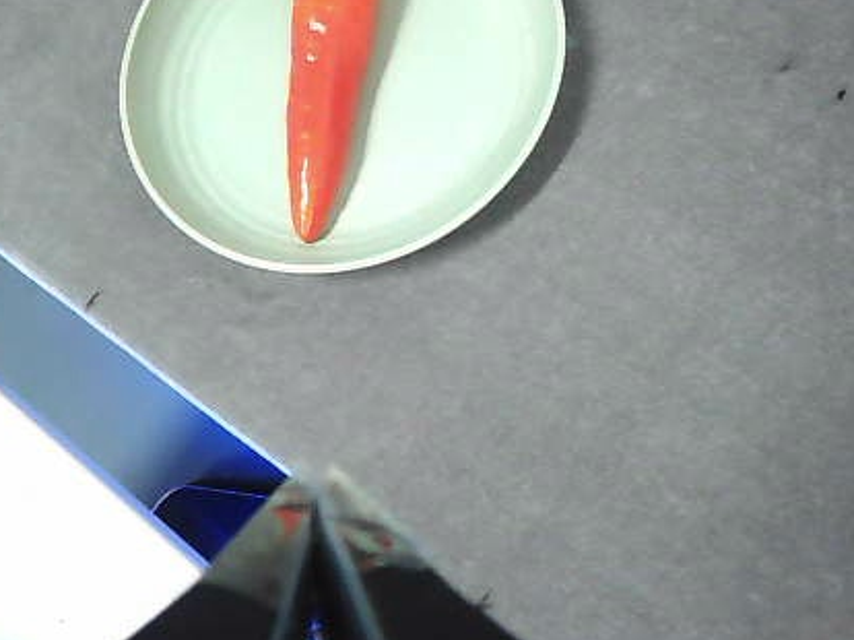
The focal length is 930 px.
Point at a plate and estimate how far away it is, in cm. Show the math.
Position in the image: (463, 81)
Edges: (126, 139), (562, 13)
Span in the image = sqrt((562 - 126)^2 + (139 - 13)^2) = 454 px
Physical span: about 19.7 cm
Depth = focal length * physical span / span in the image = 930 * 19.7 / 454 = 40.4 cm
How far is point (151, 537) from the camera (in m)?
0.394
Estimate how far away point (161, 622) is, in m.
0.089
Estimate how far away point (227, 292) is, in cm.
41.8
